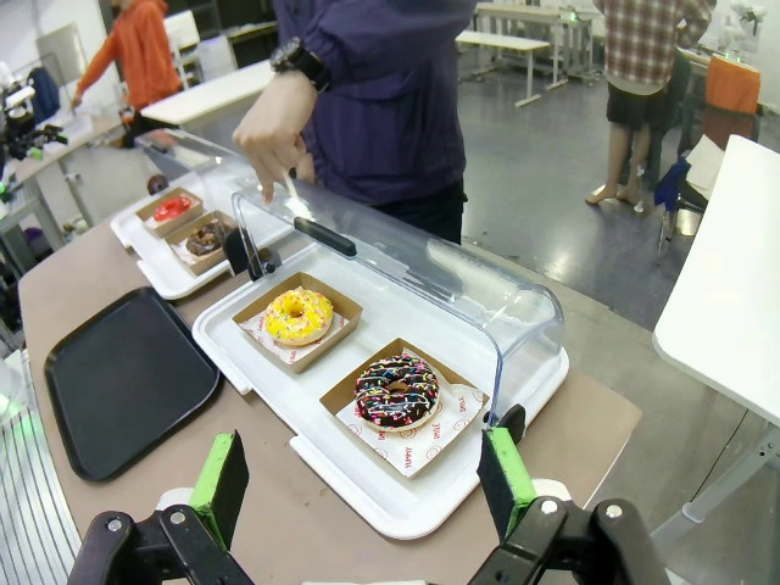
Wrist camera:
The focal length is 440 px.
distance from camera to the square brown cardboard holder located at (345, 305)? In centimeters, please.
60.4 centimeters.
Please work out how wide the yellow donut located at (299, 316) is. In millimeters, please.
93 millimeters.
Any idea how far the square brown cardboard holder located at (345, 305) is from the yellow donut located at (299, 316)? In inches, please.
2.7 inches.
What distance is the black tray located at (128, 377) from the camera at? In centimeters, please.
57.6 centimeters.
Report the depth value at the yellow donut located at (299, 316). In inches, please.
24.0 inches.
